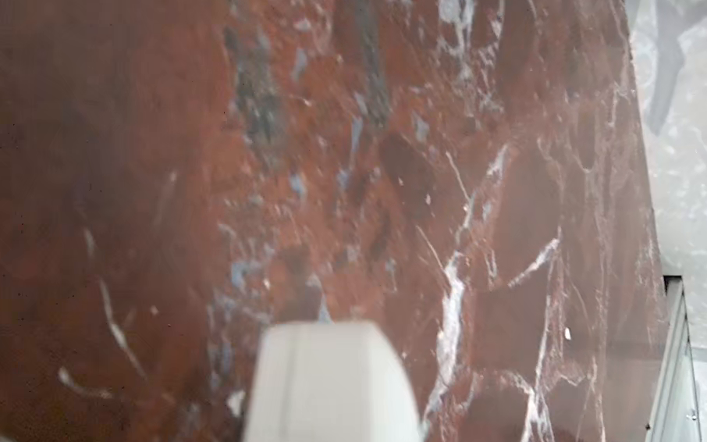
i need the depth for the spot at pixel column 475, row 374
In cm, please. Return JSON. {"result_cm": 18.3}
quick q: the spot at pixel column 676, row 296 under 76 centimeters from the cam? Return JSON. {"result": true}
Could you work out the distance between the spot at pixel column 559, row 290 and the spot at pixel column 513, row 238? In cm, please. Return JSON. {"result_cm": 5.6}
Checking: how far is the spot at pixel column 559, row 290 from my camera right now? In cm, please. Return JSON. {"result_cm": 24.7}
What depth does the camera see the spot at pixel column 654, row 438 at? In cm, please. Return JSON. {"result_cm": 39.5}
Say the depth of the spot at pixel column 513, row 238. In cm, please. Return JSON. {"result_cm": 21.0}
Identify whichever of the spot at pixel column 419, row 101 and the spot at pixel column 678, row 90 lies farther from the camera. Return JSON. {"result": "spot at pixel column 678, row 90"}
